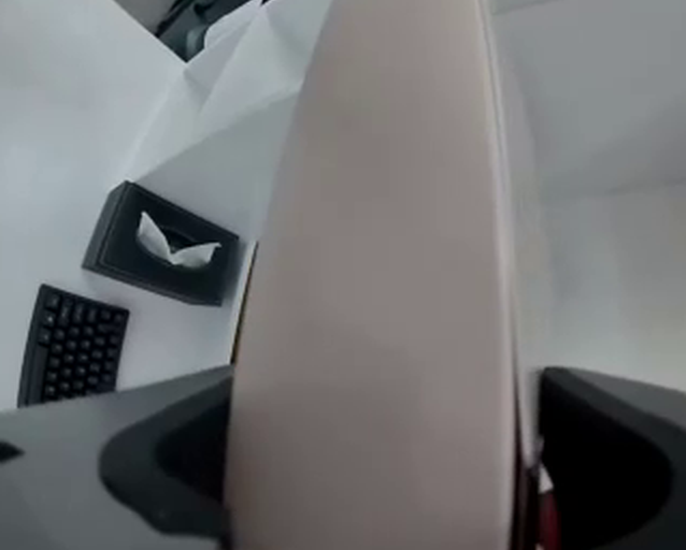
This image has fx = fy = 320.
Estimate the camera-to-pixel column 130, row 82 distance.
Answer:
46.1 centimeters
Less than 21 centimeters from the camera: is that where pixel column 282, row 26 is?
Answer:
nope
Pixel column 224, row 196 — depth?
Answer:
41.1 centimeters
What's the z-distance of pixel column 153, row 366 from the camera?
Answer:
50.4 centimeters
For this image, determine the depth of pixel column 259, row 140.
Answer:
28.4 centimeters
